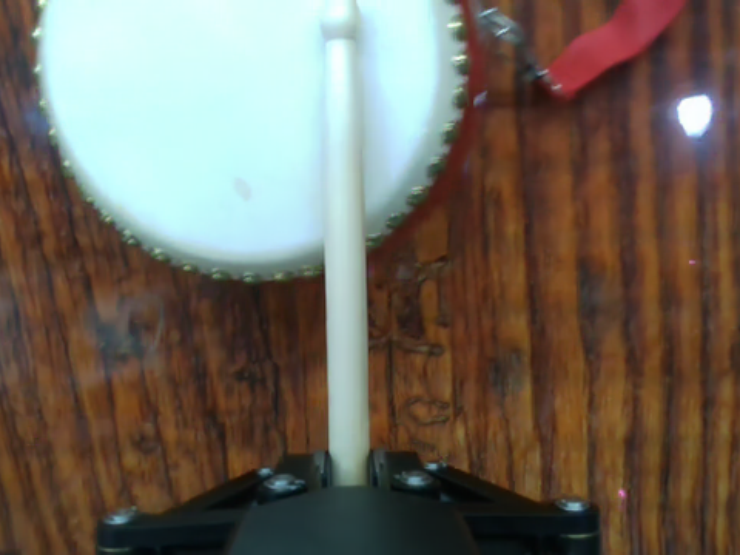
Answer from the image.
how far the spot at (498,392) from the spot at (686,333)
[inches]
=> 4.1
Which one's nearer, the spot at (420,77) or the spot at (498,392)?
=> spot at (420,77)
What is the depth value of the spot at (122,375) in inches?
=> 16.1
is the spot at (686,333) closer than 36 in to the camera
(Y/N)
=> Y
